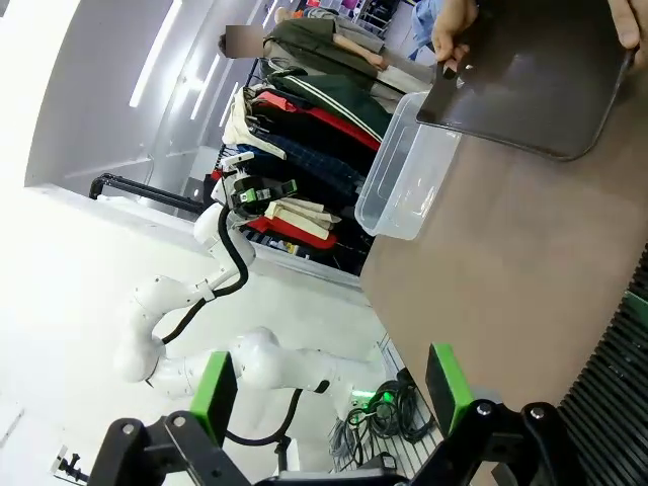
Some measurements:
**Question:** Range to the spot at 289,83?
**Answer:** 5.5 feet.

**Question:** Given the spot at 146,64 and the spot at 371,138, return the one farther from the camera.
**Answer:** The spot at 146,64.

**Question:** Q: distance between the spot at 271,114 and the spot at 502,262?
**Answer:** 5.3 feet.

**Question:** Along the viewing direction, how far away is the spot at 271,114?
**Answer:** 6.0 feet.

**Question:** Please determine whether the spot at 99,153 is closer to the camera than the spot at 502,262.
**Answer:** No.

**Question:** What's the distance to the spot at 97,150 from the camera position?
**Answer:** 8.2 feet.

